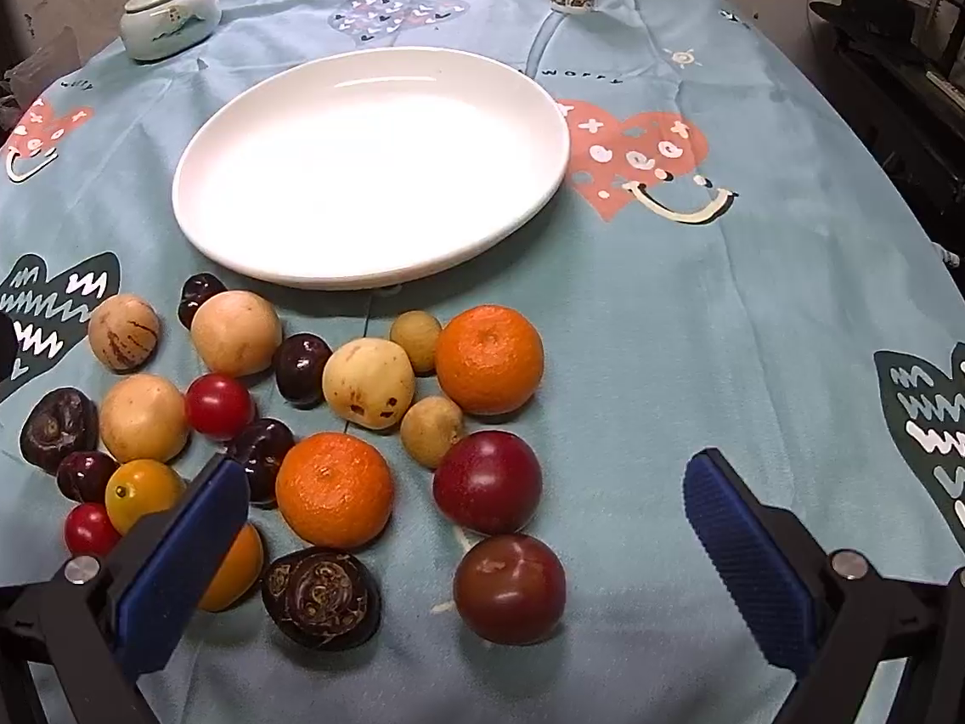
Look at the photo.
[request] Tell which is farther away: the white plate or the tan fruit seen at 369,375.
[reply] white plate
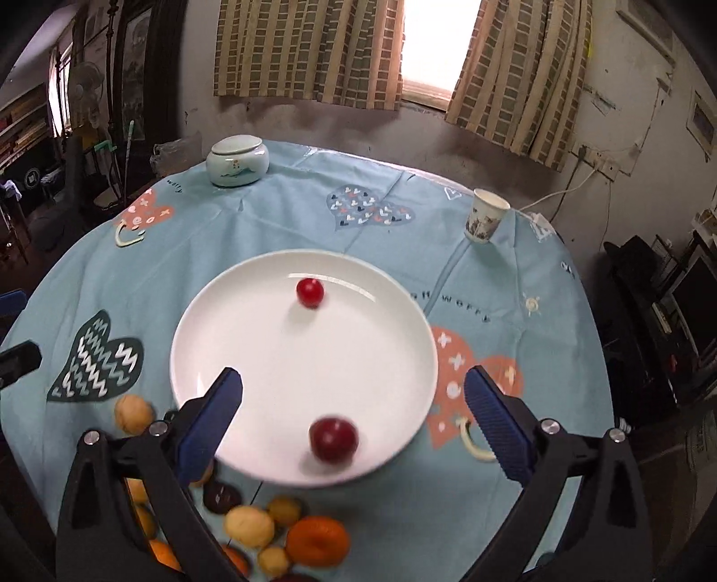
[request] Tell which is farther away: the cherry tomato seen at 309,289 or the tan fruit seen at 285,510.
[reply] cherry tomato
